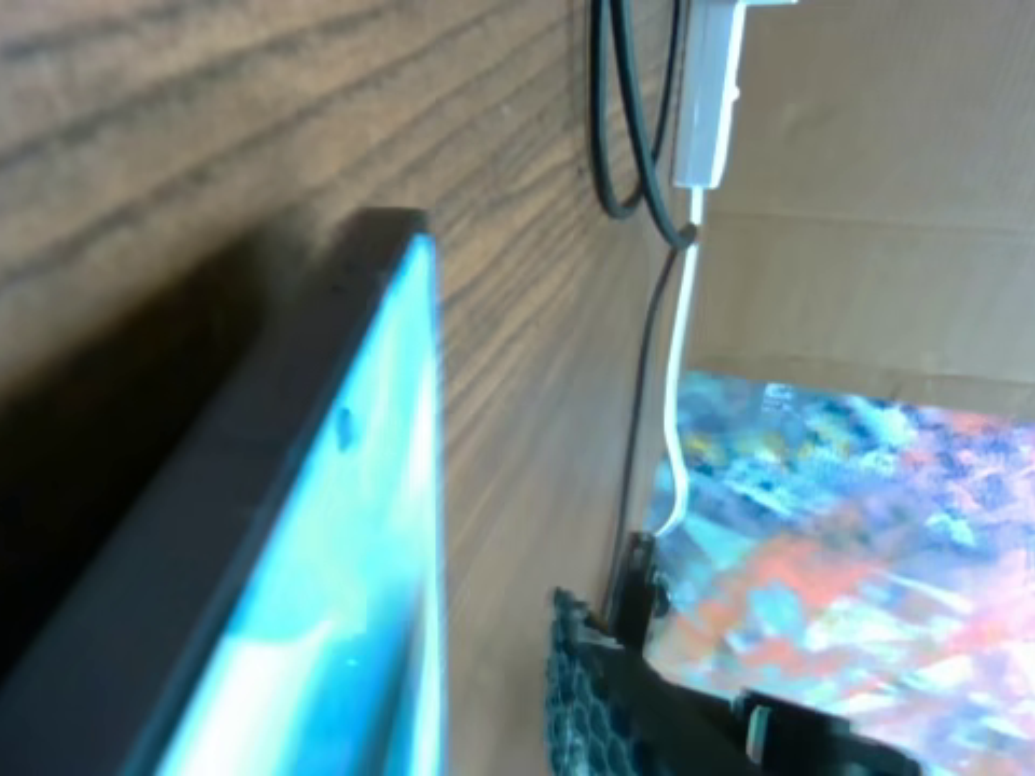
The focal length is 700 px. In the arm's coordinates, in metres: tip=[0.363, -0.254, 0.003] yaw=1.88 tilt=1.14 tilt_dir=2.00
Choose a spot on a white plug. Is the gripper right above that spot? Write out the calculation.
White plug: pixel (697, 154)
Going straight down, the gripper lands at: (309, 598)
Offset right in the picture ~ 0.389 m
Offset up in the picture ~ 0.055 m
Picture right, in the arm's axes = (cos(yaw), sin(yaw)) = (cos(1.88), sin(1.88)) = (-0.304, 0.953)
Picture up, in the arm's axes = (-sin(yaw), cos(yaw)) = (-0.953, -0.304)
Move = offset right * picture right + offset up * picture up = 0.389 * (-0.304, 0.953) + 0.055 * (-0.953, -0.304) = (-0.171, 0.354) m
Target = tip + move = (0.363, -0.254) + (-0.171, 0.354) = (0.192, 0.100) m
Length of the move = sqrt((-0.171)**2 + 0.354**2) = 0.393 m
Lined up (within 0.02 m)? 0.393 >= 0.02, so no
